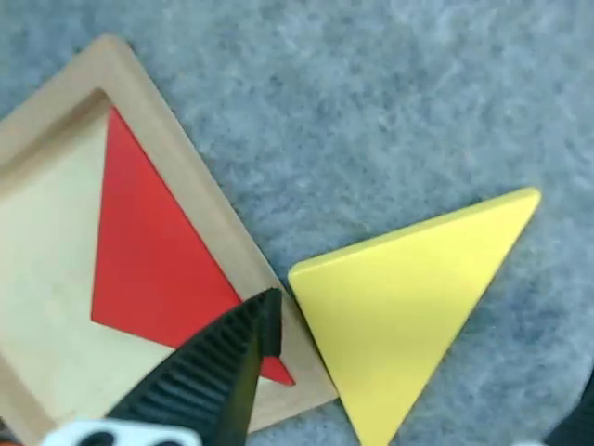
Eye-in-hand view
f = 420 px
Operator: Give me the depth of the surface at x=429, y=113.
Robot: about 10.7cm
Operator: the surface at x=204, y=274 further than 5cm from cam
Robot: yep
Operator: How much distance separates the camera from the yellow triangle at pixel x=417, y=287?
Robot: about 11.3cm
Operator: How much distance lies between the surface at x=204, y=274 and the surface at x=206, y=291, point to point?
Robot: about 0.5cm
